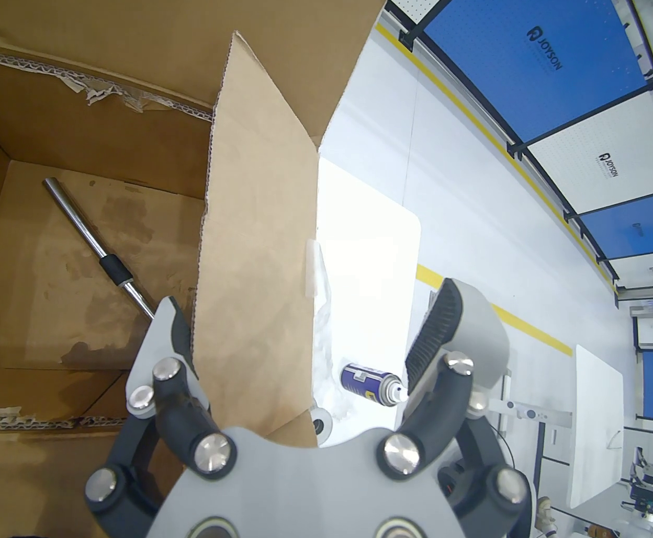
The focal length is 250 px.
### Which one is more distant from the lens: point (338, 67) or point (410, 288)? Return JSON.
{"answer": "point (410, 288)"}

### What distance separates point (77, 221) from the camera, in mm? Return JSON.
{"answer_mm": 247}

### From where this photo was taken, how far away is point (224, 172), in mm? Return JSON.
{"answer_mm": 123}

